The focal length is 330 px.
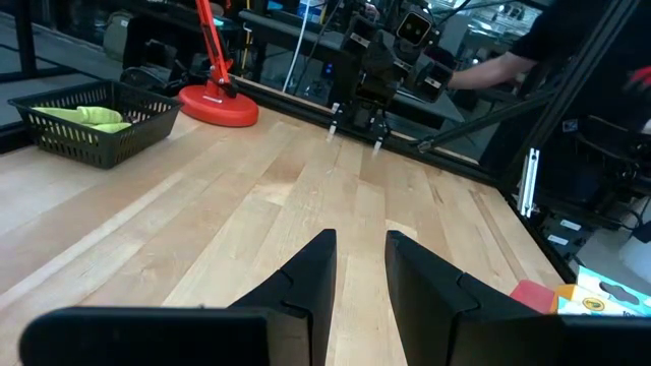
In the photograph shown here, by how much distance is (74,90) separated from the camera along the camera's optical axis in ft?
1.327

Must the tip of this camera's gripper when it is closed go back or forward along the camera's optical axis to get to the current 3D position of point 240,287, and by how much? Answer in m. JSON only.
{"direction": "forward", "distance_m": 0.177}

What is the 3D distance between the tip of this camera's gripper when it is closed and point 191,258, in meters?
0.234

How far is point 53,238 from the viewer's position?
0.268 m

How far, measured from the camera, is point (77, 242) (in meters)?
0.273

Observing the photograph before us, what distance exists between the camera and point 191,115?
565mm

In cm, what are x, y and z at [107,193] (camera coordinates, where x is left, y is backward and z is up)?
(22.7, -33.6, -0.7)

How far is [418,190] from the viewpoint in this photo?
60.0 centimetres

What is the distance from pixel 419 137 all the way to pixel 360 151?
0.623 feet

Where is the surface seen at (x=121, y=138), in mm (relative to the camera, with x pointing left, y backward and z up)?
(230, -362, 53)

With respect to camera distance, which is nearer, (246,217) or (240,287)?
(240,287)

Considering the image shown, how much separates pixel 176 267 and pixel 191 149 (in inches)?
9.18

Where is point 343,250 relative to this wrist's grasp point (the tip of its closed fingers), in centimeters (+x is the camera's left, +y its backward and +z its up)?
(-0.7, -26.9, -5.4)

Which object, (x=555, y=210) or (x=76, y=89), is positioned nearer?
(x=76, y=89)

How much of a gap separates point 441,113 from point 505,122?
29.9 cm

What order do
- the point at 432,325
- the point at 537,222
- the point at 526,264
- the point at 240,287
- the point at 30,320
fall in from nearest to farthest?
the point at 432,325 < the point at 30,320 < the point at 240,287 < the point at 526,264 < the point at 537,222

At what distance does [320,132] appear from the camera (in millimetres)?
707

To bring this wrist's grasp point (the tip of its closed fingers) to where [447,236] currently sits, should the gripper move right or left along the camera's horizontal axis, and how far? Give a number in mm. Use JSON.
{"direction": "right", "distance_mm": 164}

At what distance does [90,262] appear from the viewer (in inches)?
10.21

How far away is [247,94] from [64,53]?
2.858 m

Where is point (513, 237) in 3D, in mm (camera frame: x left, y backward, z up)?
(-313, -555, -86)

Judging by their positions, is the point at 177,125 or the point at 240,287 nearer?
the point at 240,287

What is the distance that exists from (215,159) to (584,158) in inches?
31.47

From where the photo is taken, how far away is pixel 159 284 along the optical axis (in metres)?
0.263

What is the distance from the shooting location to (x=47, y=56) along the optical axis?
2.465 metres

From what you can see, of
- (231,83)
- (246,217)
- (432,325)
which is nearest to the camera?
(432,325)

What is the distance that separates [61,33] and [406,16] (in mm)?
3727
